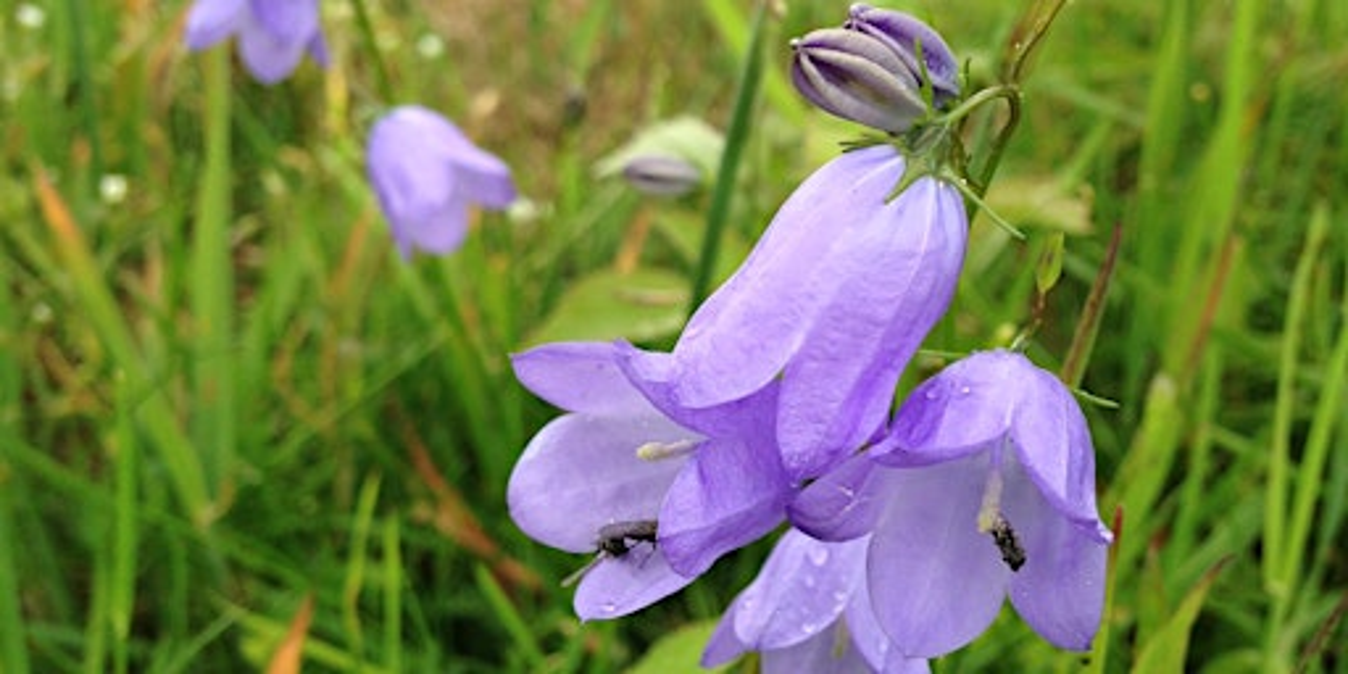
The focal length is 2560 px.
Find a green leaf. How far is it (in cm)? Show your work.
Pixel: (617, 306)
Edges: (525, 340), (685, 293)
Apparent size = √((685 − 525)² + (340 − 293)²) = 167 px
Actual size ≈ 1.9 cm
Depth = focal length × actual size / apparent size = 2560 × 1.9 / 167 = 29.1 cm
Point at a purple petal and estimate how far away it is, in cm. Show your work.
Pixel: (870, 322)
Edges: (793, 475), (938, 182)
Apparent size = √((938 − 793)² + (475 − 182)²) = 327 px
Actual size ≈ 2.1 cm
Depth = focal length × actual size / apparent size = 2560 × 2.1 / 327 = 16.4 cm
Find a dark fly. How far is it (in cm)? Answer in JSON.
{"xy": [617, 543], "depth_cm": 17.0}
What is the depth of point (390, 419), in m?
0.308
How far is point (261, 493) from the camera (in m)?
0.277
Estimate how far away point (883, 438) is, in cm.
16.4
